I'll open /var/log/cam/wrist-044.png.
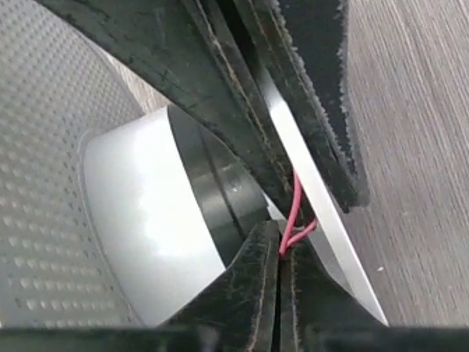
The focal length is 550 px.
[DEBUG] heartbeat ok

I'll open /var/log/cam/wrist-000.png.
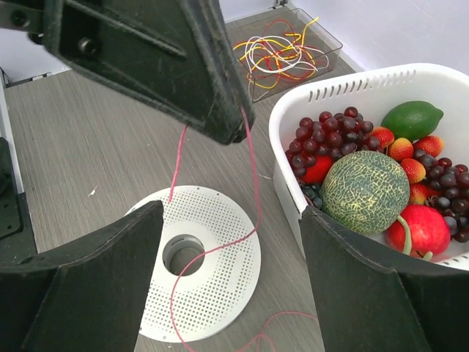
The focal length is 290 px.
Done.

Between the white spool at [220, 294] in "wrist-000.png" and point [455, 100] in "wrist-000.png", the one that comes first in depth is the white spool at [220, 294] in "wrist-000.png".
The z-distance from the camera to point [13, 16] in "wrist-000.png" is 106 millimeters.
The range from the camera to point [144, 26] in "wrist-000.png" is 110 millimeters.
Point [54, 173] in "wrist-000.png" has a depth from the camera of 494 millimeters.
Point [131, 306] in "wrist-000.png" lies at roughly 108 millimeters from the camera.
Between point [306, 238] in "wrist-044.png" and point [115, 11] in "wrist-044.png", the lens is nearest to point [115, 11] in "wrist-044.png".
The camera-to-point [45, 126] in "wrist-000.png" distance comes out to 543 millimeters.
